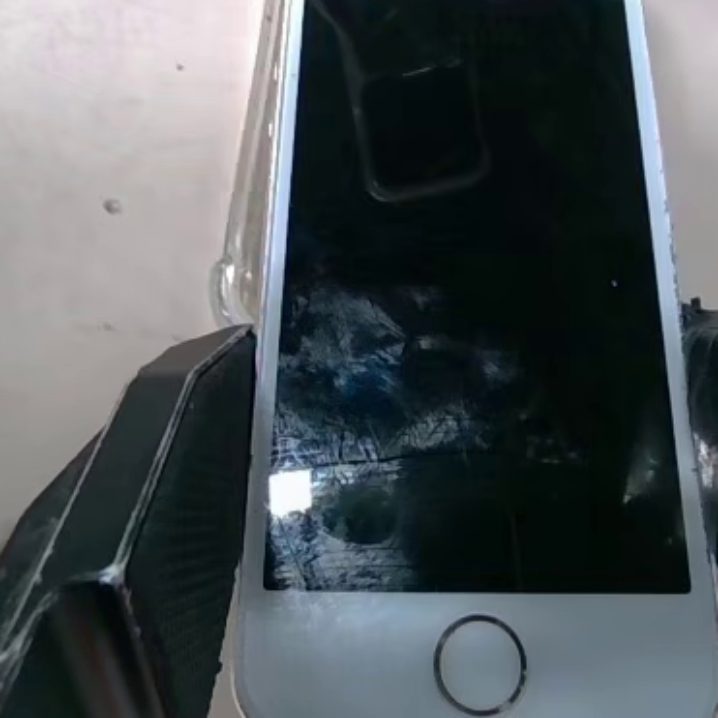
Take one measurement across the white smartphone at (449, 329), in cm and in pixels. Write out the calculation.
Real size ≈ 5.1 cm
Edges: (256, 328), (678, 331)
Size in pixels = √((678 − 256)² + (331 − 328)²) = 422 px
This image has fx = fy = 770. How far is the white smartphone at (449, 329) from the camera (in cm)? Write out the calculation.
Distance = focal length × real size / size in pixels = 770 × 5.1 / 422 = 9.3 cm
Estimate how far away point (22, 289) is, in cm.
11.3
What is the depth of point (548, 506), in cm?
8.5
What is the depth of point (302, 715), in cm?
7.9
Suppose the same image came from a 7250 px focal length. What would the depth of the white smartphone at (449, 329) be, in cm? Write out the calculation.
Distance = focal length × real size / size in pixels = 7250 × 5.1 / 422 = 87.6 cm
